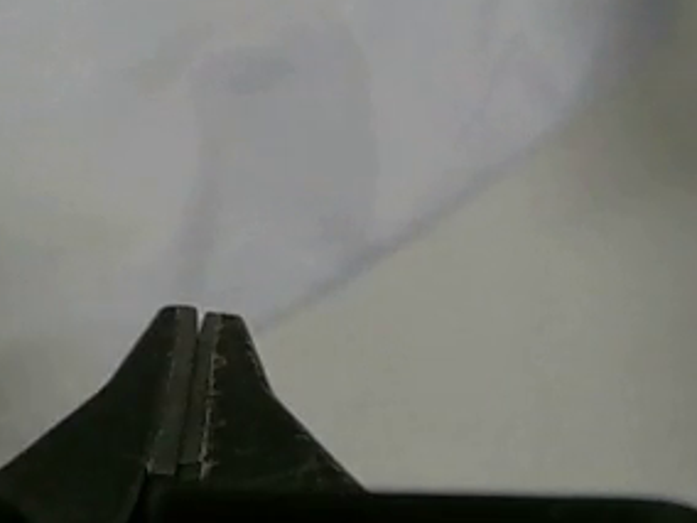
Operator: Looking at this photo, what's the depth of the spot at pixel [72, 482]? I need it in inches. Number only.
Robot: 3.1
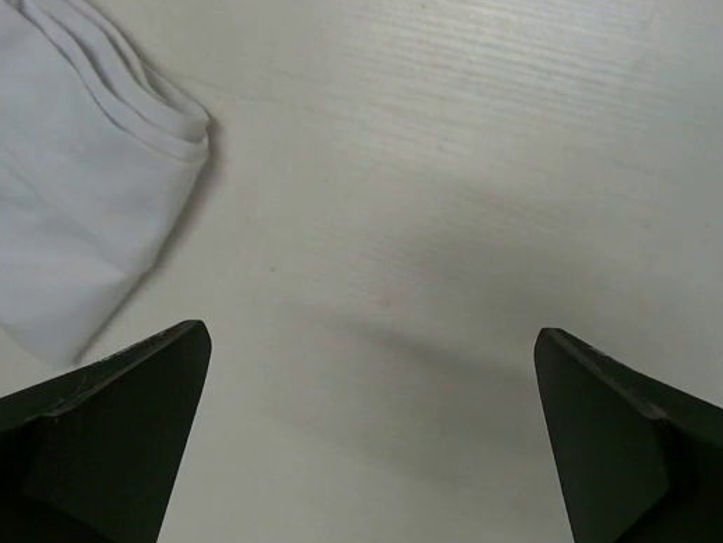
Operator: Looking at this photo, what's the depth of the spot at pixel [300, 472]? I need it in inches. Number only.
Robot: 12.7
